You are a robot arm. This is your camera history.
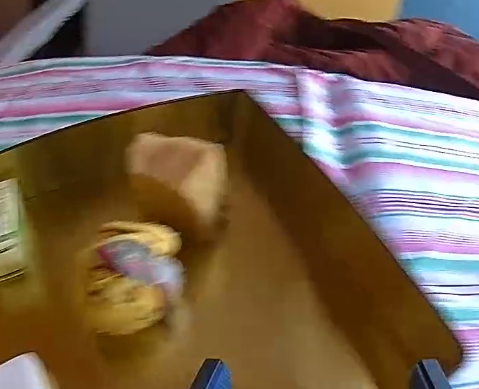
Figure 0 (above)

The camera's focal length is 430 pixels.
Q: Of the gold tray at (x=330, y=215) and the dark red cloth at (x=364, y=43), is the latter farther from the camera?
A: yes
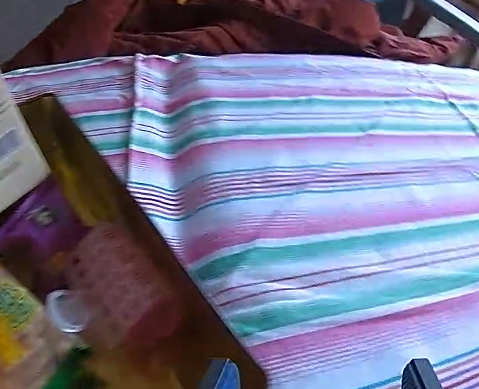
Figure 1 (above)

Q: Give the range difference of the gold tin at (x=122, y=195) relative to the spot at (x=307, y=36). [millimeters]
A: -333
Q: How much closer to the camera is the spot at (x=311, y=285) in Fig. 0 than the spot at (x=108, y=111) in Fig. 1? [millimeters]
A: 115
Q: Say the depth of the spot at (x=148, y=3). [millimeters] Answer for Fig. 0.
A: 922
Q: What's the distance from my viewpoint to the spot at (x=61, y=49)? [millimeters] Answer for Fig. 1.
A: 523
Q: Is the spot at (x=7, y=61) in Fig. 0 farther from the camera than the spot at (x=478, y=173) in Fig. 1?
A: yes
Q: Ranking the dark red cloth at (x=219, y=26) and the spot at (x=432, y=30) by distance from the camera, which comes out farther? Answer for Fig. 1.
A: spot at (x=432, y=30)
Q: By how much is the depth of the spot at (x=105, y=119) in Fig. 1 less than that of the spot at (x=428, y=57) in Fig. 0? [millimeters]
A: 203
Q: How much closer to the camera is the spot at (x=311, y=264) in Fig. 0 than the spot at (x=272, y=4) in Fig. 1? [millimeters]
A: 304
